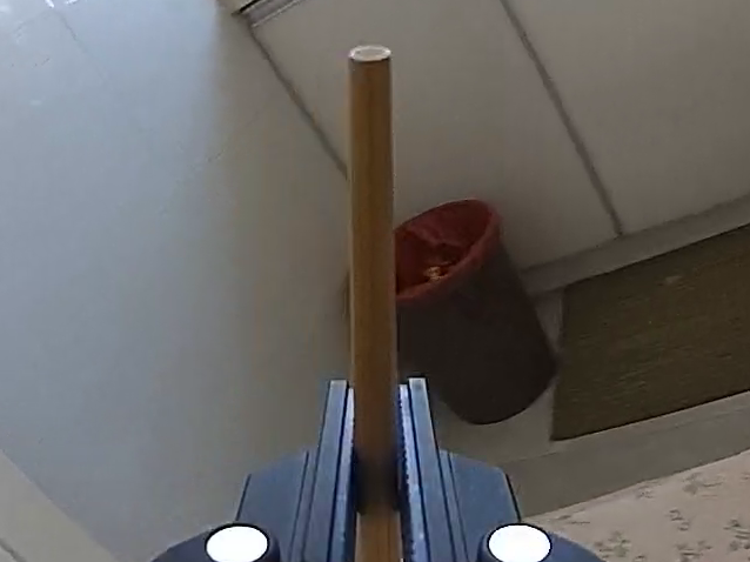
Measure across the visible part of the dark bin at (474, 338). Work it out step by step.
Actual size ≈ 37.3 cm
Edge pixels: (420, 214), (503, 419)
Size in the image = √((503 − 420)² + (419 − 214)²) = 221 px
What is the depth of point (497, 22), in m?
1.07
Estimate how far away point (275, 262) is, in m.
1.06
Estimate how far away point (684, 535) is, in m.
0.51
